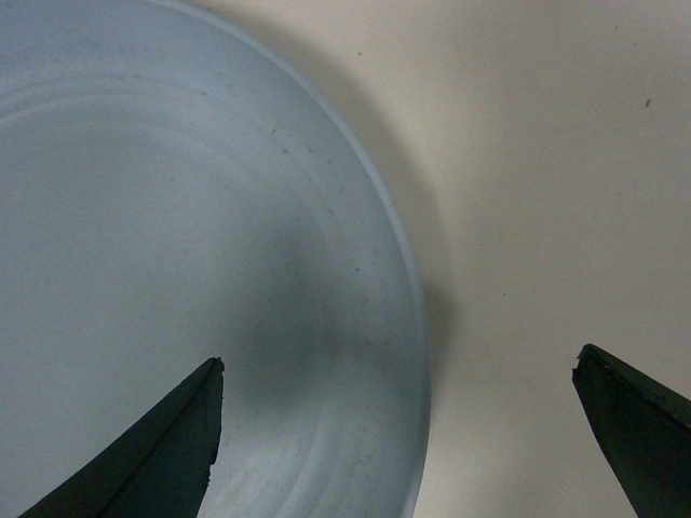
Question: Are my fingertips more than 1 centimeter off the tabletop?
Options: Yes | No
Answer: Yes

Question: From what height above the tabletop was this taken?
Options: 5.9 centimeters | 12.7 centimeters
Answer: 12.7 centimeters

